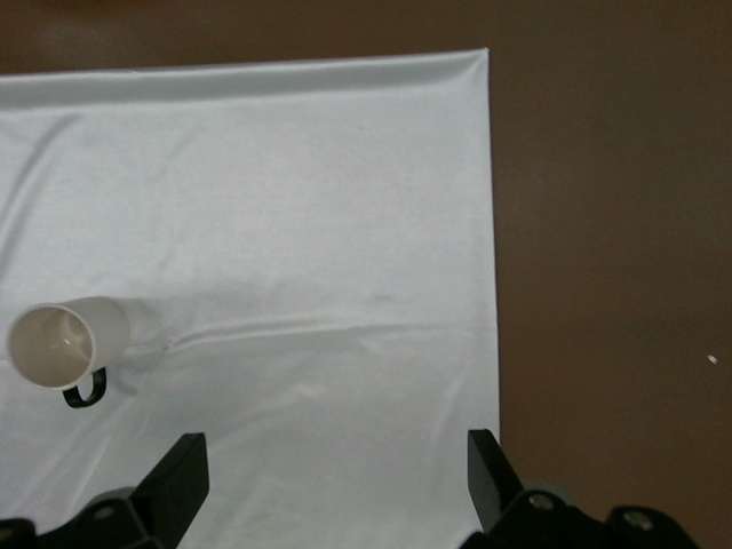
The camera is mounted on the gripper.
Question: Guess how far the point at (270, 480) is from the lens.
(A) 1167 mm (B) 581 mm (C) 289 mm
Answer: (B) 581 mm

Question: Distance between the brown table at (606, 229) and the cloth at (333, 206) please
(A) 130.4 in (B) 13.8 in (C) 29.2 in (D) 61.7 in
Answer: (B) 13.8 in

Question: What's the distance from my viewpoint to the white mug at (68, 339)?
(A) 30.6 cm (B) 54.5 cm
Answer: (B) 54.5 cm

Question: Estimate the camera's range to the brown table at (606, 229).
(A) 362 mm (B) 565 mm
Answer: (B) 565 mm

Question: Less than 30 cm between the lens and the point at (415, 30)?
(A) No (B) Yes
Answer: (A) No

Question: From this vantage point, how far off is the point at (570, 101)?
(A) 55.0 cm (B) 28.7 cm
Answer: (A) 55.0 cm

